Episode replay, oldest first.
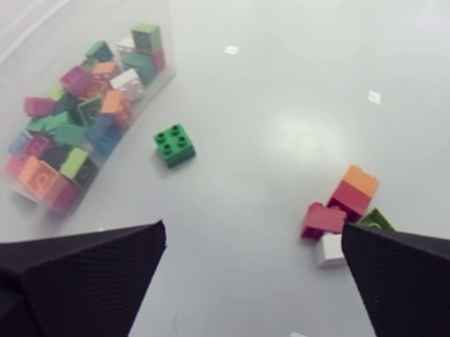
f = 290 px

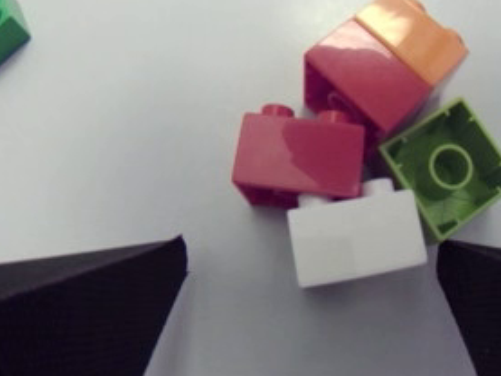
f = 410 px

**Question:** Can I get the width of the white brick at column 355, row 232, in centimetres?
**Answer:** Around 1.9 cm, I'd say.

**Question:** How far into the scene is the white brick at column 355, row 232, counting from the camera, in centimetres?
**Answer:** 9.6 cm or so.

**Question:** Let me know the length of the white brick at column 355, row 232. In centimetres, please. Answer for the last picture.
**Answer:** close to 3.2 cm

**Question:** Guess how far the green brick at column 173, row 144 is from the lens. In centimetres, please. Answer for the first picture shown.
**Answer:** Depth: 27.1 cm.

